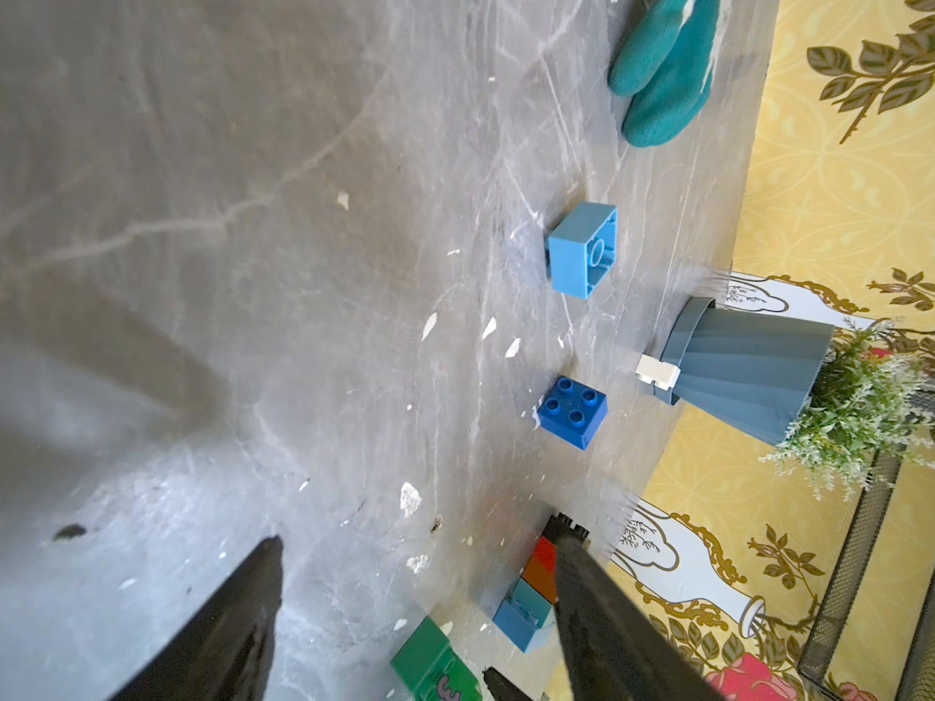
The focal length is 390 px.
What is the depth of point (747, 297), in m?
0.70
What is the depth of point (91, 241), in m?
0.08
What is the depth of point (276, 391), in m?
0.12
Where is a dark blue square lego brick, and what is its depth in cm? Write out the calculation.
Location: (575, 407)
Edge pixels: (558, 436), (587, 386)
Apparent size = √((587 - 558)² + (436 - 386)²) = 58 px
Real size ≈ 3.5 cm
Depth = focal length · real size / apparent size = 390 · 3.5 / 58 = 23.5 cm
